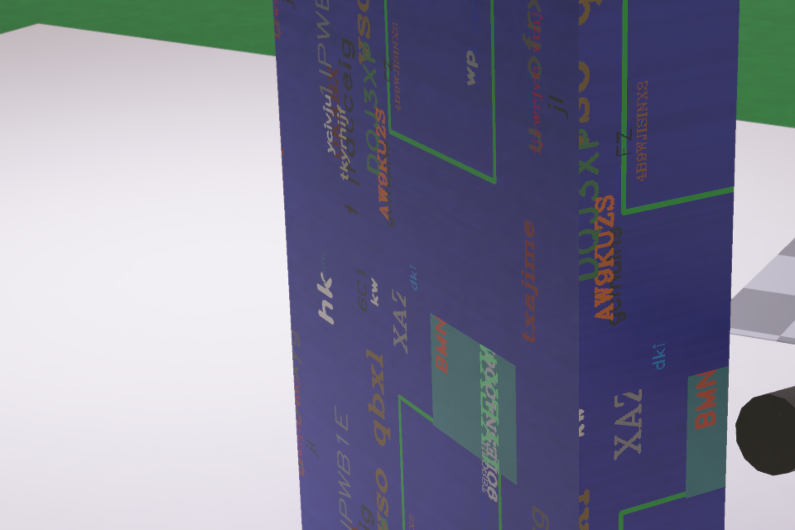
Depth comparison between the spot at (516, 222) and the spot at (296, 460): which is farther? the spot at (296, 460)
How far is it from the spot at (328, 436) over to the spot at (285, 402)? approx. 17.8 centimetres
Estimate the distance from the camera to the spot at (599, 36). approx. 50.0 centimetres
what is distance of the spot at (328, 436) to the camera approx. 69.5 centimetres
The spot at (552, 367) — depth? approx. 54.1 centimetres
